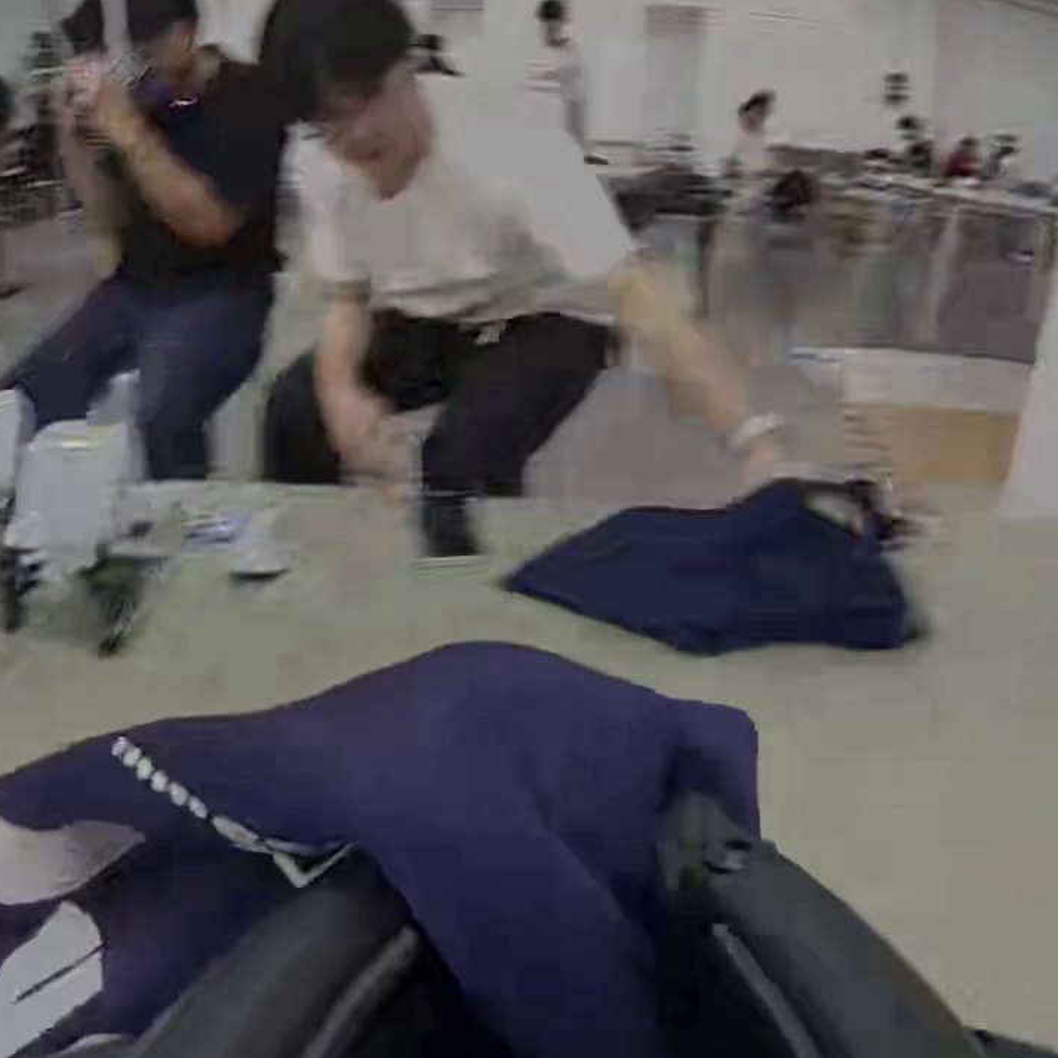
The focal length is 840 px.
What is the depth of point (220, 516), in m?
0.92
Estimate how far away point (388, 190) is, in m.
1.09
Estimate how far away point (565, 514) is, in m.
0.99
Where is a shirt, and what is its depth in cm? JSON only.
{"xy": [506, 227], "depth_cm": 111.4}
